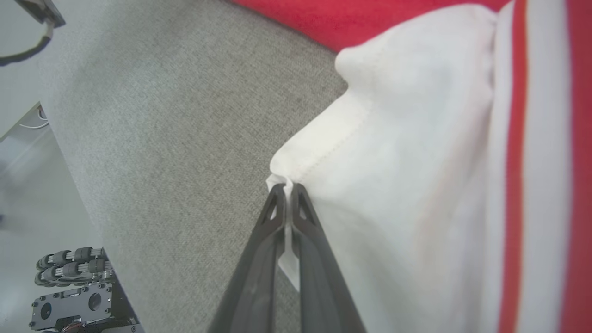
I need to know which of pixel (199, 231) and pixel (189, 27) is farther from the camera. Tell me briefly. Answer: pixel (189, 27)
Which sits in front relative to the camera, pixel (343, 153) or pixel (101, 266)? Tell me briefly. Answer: Pixel (343, 153), it seems.
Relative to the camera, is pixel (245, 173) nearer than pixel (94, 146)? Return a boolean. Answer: True
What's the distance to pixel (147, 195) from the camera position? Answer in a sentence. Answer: The depth is 4.9 in.
